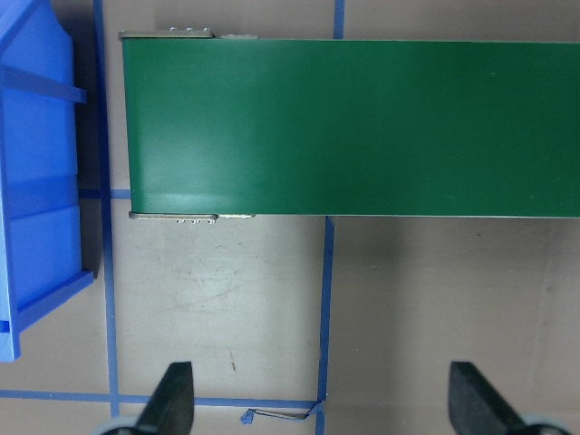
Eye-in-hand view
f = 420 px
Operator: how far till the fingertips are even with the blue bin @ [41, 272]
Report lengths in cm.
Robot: 22 centimetres
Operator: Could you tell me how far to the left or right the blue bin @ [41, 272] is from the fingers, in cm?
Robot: Left: 24 centimetres
